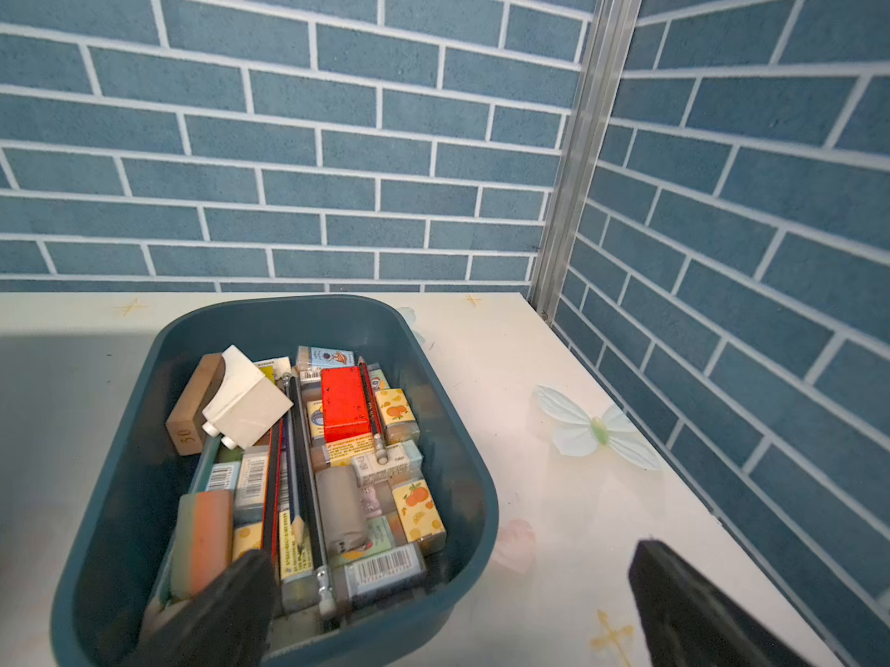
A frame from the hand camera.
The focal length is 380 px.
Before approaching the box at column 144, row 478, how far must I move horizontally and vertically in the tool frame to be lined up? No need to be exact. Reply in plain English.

To center the box at column 144, row 478 on the tool axis, the gripper moves 152 mm to the left and 52 mm down.

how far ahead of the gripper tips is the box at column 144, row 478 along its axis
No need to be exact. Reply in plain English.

The forward offset of the box at column 144, row 478 from the gripper's fingertips along the tool axis is 77 mm.

